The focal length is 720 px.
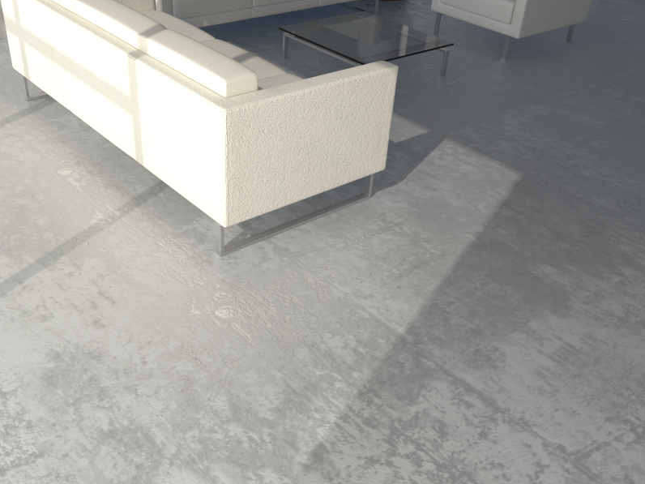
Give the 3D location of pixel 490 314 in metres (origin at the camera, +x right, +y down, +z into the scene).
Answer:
(0.57, 0.25, 2.45)

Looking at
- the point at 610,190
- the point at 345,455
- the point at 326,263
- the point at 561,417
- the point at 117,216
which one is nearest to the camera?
the point at 345,455

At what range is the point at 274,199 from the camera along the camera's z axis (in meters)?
2.60

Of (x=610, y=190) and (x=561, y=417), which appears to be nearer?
(x=561, y=417)

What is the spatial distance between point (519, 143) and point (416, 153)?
58 cm

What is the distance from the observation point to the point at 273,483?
179 centimetres

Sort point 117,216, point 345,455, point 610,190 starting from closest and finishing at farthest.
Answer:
1. point 345,455
2. point 117,216
3. point 610,190

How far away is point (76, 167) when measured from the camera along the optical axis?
3.12 m

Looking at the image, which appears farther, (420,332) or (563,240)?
(563,240)

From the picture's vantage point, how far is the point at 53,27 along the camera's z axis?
10.1 feet

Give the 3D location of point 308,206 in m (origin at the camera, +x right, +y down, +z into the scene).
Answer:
(-0.06, -0.15, 2.98)

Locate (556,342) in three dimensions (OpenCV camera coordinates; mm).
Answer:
(760, 327, 2342)

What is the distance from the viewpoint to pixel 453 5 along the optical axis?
4892mm

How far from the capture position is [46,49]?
3.21 m

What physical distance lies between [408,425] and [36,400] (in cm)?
104

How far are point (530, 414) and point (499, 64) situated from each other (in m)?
3.13

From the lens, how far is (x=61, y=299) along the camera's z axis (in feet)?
7.72

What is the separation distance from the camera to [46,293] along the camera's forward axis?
237 centimetres

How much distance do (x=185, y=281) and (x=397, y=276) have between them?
0.75 metres

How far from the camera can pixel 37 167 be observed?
3.10m

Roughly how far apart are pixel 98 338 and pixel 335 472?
864mm

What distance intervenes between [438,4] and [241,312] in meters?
3.40

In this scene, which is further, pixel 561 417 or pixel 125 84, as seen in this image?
pixel 125 84
